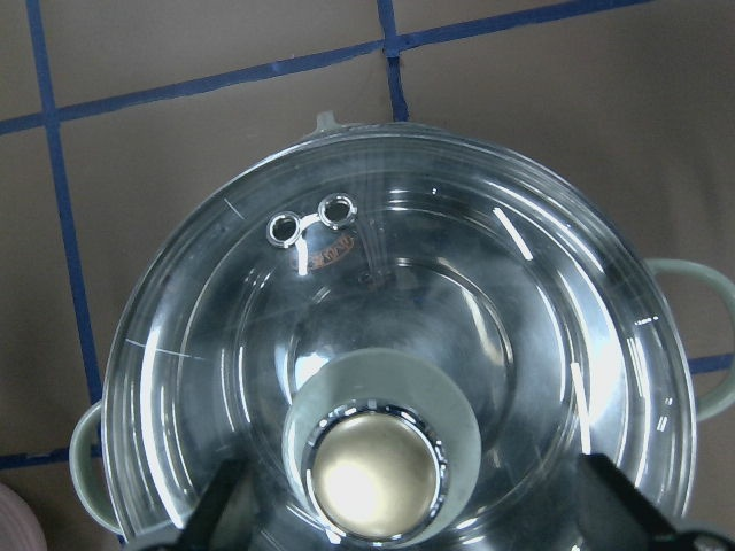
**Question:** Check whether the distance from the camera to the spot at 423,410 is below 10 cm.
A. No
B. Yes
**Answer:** A

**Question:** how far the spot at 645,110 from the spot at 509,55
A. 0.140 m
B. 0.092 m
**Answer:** B

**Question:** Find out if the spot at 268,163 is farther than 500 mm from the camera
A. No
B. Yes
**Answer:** A

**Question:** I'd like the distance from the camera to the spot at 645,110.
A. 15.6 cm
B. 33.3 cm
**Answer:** B

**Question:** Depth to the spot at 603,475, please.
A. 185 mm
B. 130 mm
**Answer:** B

